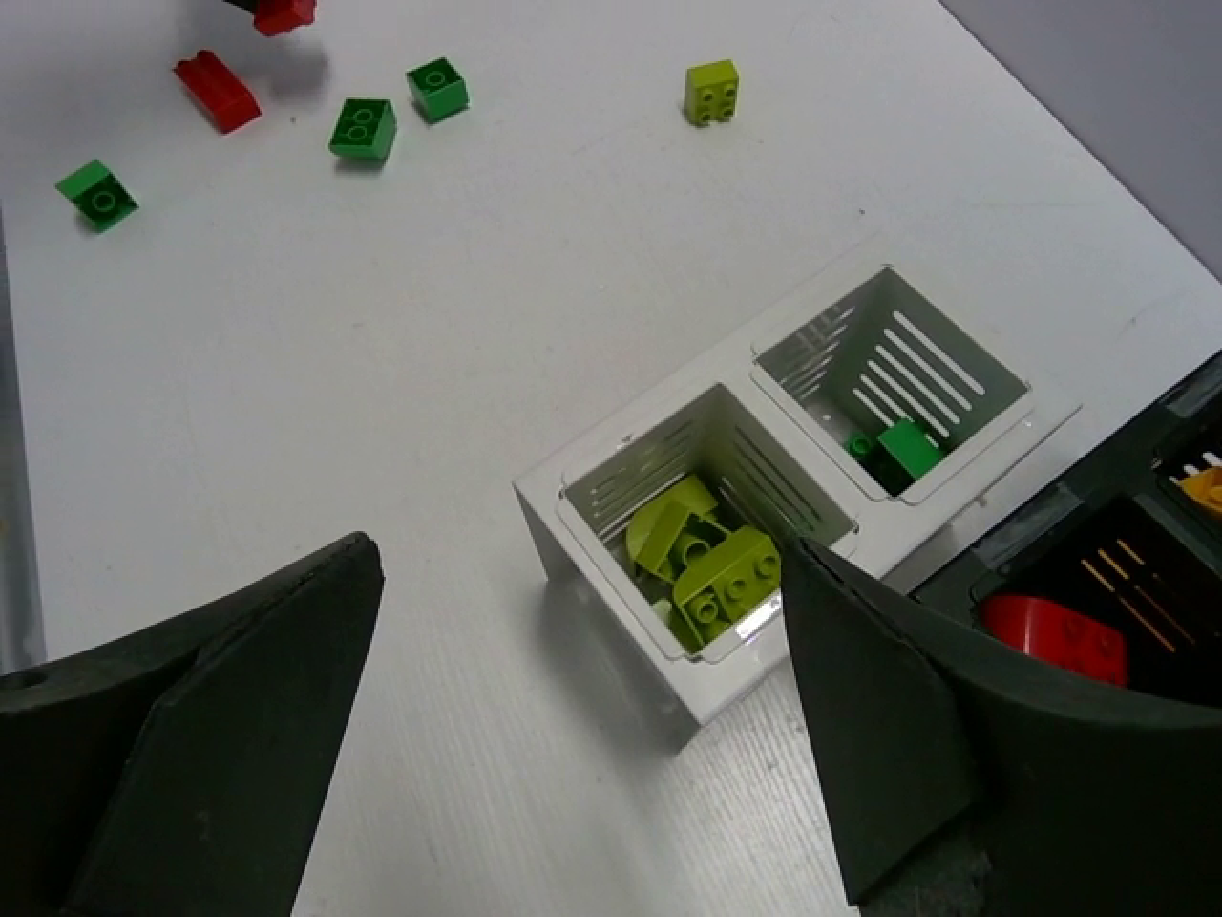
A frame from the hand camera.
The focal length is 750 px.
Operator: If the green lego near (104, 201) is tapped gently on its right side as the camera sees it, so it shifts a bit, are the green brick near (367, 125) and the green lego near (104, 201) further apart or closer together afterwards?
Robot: Further apart
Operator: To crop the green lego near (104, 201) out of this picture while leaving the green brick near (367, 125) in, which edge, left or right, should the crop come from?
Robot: Left
